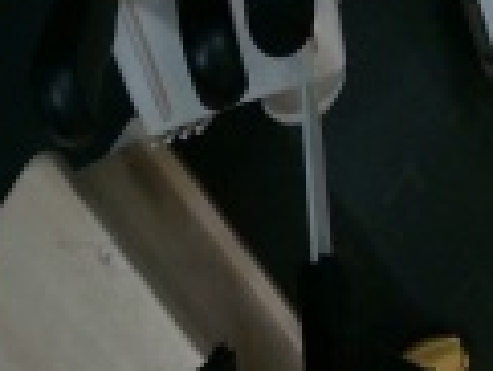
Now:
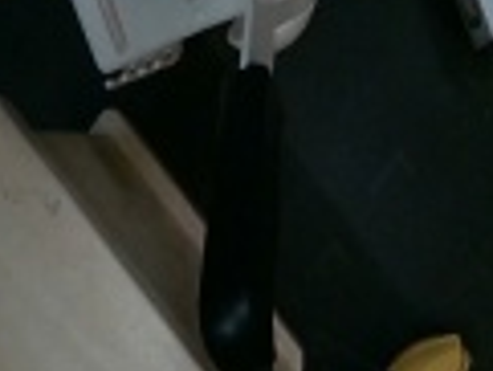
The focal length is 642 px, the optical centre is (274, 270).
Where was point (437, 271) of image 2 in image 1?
[442, 276]
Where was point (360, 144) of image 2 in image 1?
[374, 158]
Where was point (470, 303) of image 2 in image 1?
[470, 307]
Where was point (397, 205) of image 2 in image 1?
[407, 216]
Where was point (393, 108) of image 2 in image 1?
[406, 125]
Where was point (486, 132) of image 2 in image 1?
out of view
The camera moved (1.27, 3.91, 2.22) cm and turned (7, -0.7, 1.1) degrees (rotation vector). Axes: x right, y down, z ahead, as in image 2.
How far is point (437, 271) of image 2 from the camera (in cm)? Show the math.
Same point in image 1: (442, 276)
Lens distortion: small
Corrected for the turn = (442, 276) rotated by (-7, 0.7, -1.1) degrees = (453, 352)
Parallax in y = 352 − 271 = 81 px
Pixels from centre = 352 − 270 = 82 px
Depth = (focal length × move down − pixels from centre × move ahead) ÷ parallax = (642 × 3.91 − 82 × 2.22) ÷ 81 = (2510.22 − 182.04) ÷ 81 = 2328.18 ÷ 81 = 28.7 cm
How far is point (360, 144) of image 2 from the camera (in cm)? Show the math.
Same point in image 1: (374, 158)
Lens distortion: small, but non-square pixels can throw off triangulation
Depth by eye ≈ 28.9 cm
